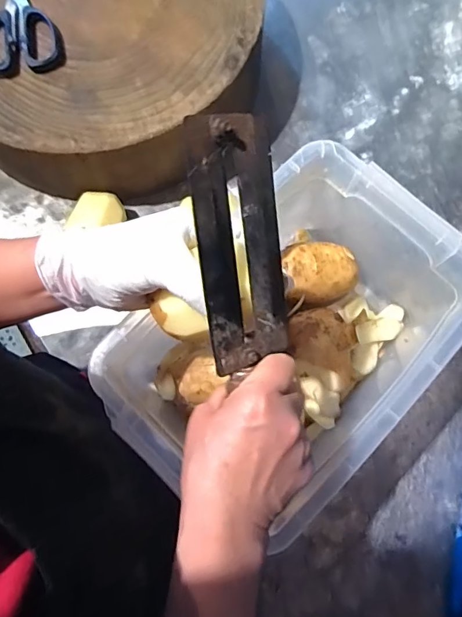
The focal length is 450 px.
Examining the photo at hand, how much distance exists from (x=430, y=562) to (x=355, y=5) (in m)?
0.706

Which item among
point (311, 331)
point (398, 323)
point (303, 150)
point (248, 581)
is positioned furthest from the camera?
point (398, 323)

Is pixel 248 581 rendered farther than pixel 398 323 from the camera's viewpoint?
No

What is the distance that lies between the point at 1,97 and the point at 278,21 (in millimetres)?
383

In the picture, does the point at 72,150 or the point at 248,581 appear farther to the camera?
the point at 72,150

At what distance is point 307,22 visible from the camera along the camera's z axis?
624 millimetres

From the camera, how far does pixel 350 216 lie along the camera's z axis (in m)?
0.542

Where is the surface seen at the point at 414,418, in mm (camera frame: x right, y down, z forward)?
(211, 126, 515)

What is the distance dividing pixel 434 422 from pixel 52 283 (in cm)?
43.4

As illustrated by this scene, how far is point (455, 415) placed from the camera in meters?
0.509

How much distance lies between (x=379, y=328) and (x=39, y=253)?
1.194ft

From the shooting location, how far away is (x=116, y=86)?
0.478m

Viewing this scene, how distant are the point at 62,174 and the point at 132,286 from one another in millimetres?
277

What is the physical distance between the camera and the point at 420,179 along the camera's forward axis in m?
0.565

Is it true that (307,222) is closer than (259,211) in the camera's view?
No

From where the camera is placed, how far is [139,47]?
48.8cm

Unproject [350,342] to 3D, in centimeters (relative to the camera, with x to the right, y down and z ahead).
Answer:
(12.7, 3.6, 47.4)

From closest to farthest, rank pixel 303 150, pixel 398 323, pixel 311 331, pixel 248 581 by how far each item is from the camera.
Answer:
pixel 248 581
pixel 303 150
pixel 311 331
pixel 398 323

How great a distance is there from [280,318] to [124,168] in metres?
0.294

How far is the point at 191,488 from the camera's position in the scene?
0.882 feet

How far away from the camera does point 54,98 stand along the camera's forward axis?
0.474 metres

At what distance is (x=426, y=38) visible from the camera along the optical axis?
626 mm

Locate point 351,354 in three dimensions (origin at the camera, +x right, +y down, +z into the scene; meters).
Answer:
(0.129, 0.050, 0.479)
